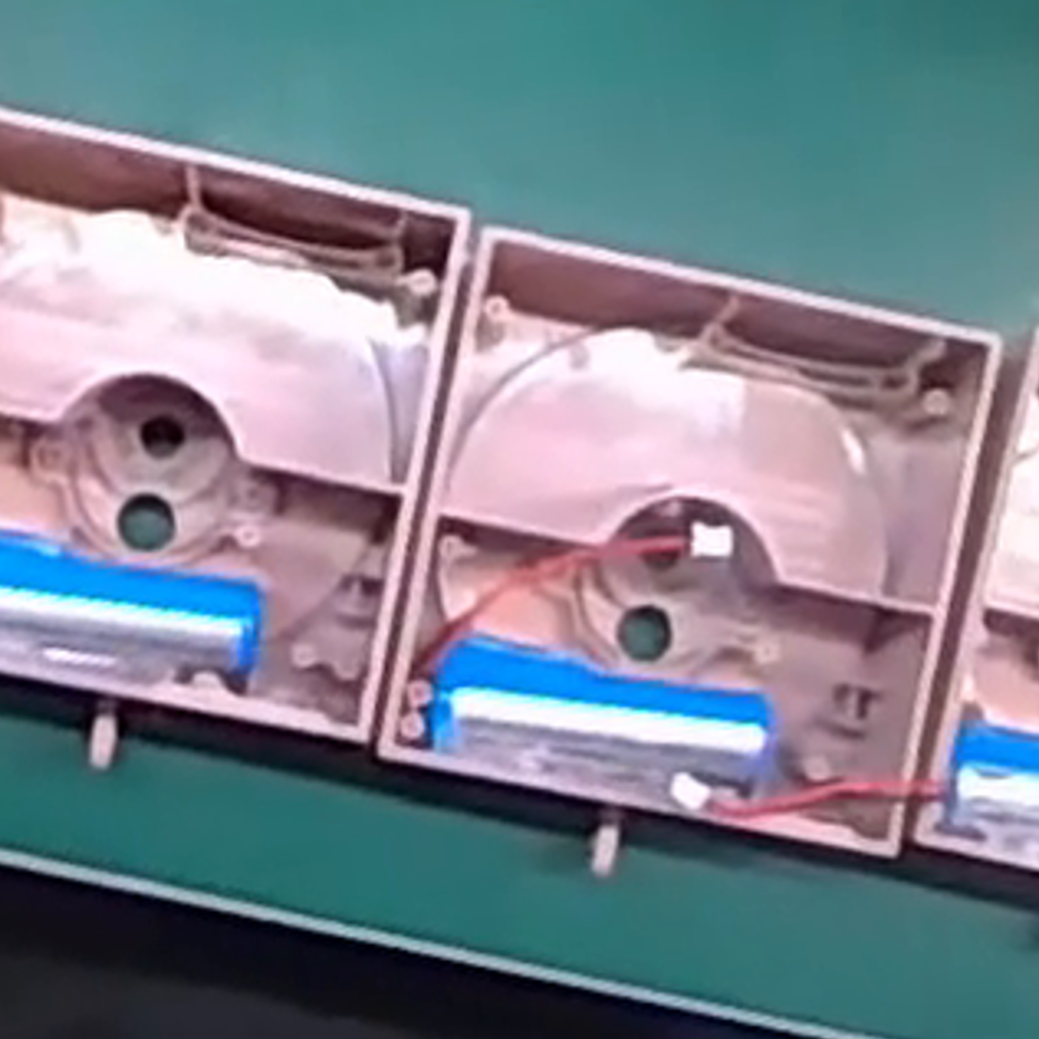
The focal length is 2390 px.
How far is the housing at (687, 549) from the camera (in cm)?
46.8
